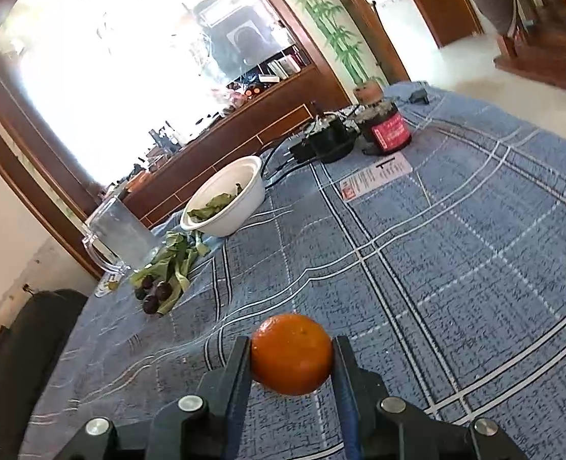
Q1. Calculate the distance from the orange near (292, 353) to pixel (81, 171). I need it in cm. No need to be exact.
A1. around 167 cm

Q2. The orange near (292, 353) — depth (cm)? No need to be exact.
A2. around 10 cm

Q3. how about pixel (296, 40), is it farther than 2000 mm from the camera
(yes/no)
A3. no

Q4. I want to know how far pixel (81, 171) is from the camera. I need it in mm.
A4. around 1352 mm

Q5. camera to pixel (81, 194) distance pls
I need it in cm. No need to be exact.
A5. around 132 cm

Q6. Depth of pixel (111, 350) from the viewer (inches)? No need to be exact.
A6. around 15 in

